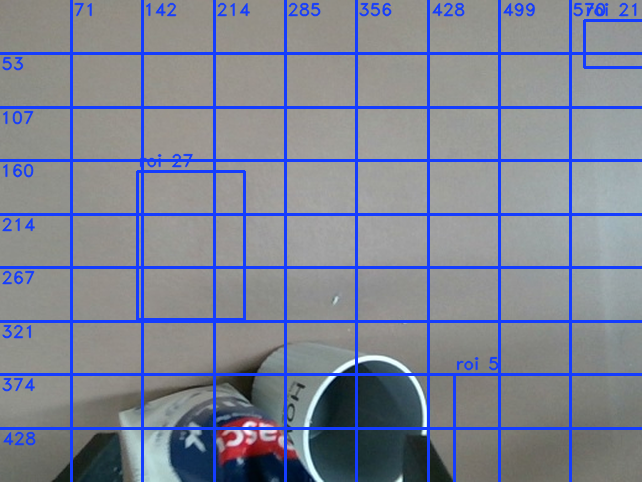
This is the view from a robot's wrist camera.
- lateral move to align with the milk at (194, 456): Left 0.027 m.
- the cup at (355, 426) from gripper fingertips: 0.172 m.
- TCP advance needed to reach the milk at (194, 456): 0.019 m.
